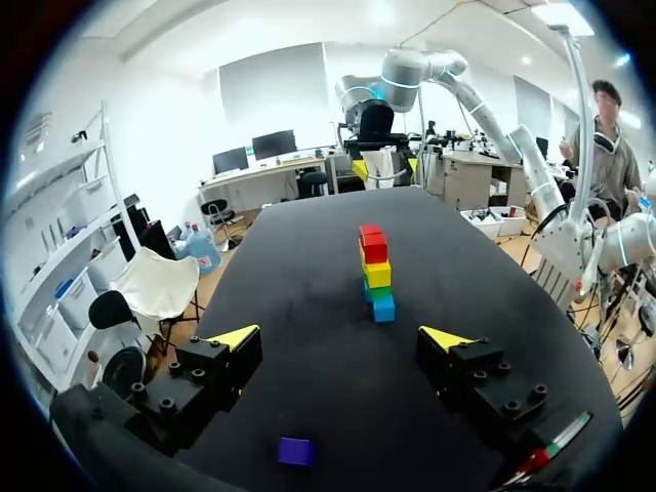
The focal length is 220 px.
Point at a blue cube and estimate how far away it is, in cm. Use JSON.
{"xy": [383, 306], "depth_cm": 30.1}
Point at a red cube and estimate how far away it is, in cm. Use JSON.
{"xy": [374, 243], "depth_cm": 28.2}
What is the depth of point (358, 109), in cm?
36.6
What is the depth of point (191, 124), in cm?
217.5
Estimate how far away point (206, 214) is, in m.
1.979
